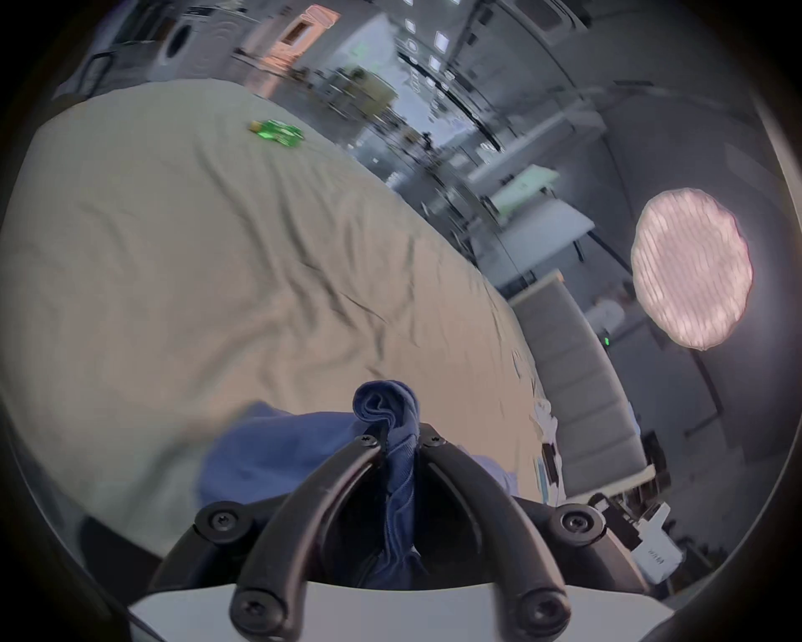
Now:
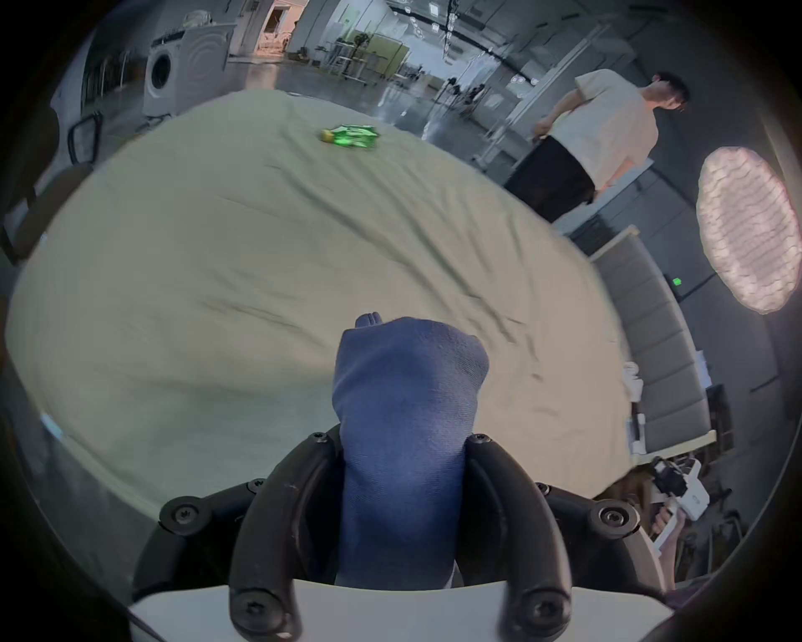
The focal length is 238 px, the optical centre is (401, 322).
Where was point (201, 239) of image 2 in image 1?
[110, 167]
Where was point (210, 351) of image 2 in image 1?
out of view
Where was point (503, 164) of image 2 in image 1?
[449, 218]
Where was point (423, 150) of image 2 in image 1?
[347, 163]
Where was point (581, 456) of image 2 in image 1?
hidden
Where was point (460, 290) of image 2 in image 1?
[303, 260]
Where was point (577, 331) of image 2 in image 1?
[472, 353]
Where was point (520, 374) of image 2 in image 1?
[359, 364]
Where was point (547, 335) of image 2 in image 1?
[421, 341]
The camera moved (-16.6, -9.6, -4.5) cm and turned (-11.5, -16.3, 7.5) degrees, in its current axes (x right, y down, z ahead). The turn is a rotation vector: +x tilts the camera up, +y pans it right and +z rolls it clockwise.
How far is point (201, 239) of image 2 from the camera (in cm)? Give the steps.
Match in image 1: (110, 167)
Lens distortion: too large to triangulate
Depth by eye ≈ 22.4 cm
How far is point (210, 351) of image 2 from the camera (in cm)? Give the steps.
Match in image 1: out of view, so can't triangulate
Depth by eye ≈ 18.4 cm
